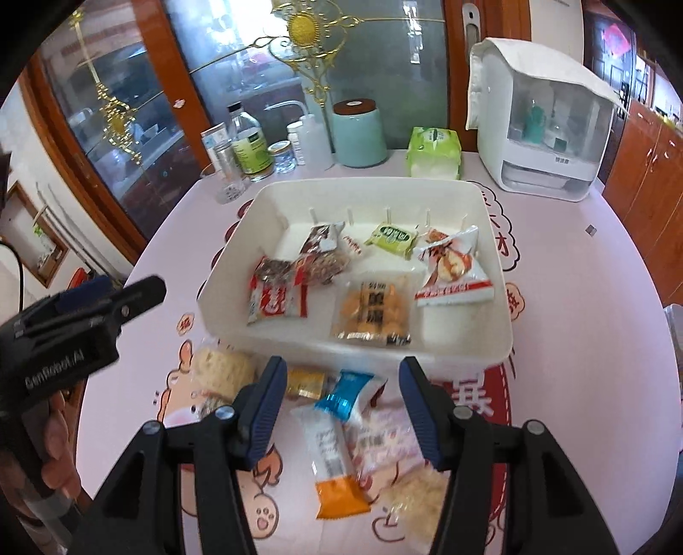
How far into the scene is the spot at (354, 494), counting from the camera? I need it in metres. No need to be exact. Answer in JSON.
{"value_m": 0.19}
Between the spot at (360, 461) and the spot at (161, 236), which is at greater depth? Answer in JSON.
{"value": "spot at (161, 236)"}
nearer the camera? the spot at (214, 137) or the spot at (500, 365)
Answer in JSON.
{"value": "spot at (500, 365)"}
Check whether the distance from the camera to the spot at (543, 341) exceeds 0.16 meters. Answer in JSON.
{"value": true}
More than 0.84 meters between the camera and the spot at (386, 153)? Answer in JSON.
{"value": false}
